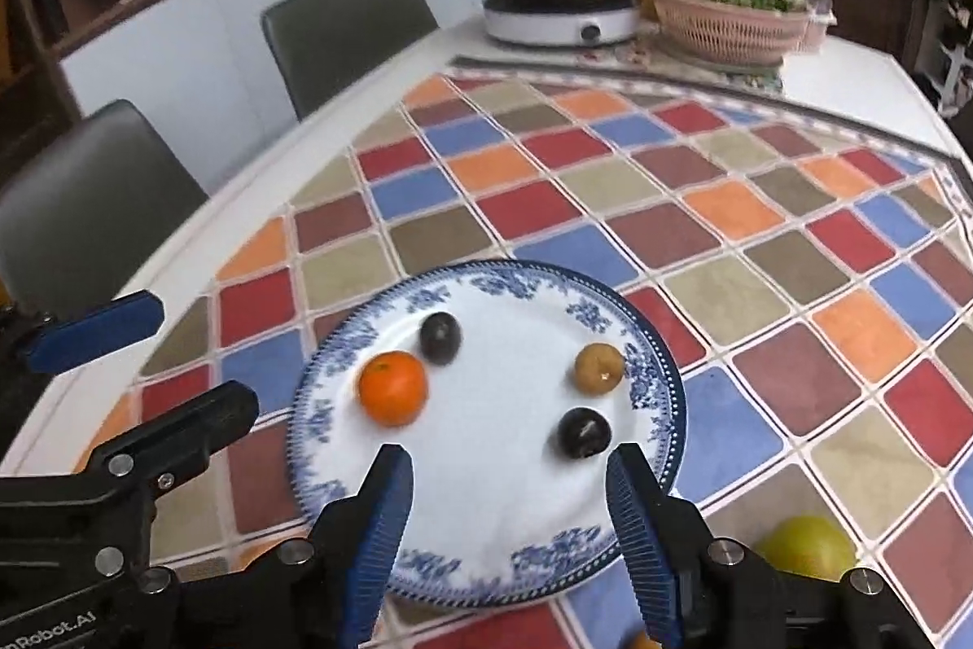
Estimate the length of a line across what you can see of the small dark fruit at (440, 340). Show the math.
Actual size ~ 3.1 cm
Endpoints: (440, 312), (440, 365)
Size in pixels = 365 - 312 = 53 px
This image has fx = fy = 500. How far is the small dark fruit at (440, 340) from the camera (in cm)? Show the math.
Depth = focal length * actual size / size in pixels = 500 * 3.1 / 53 = 29.2 cm
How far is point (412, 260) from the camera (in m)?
0.368
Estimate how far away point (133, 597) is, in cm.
5.7
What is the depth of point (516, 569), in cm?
20.8
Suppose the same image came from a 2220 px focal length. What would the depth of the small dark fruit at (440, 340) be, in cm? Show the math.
Depth = focal length * actual size / size in pixels = 2220 * 3.1 / 53 = 129.8 cm
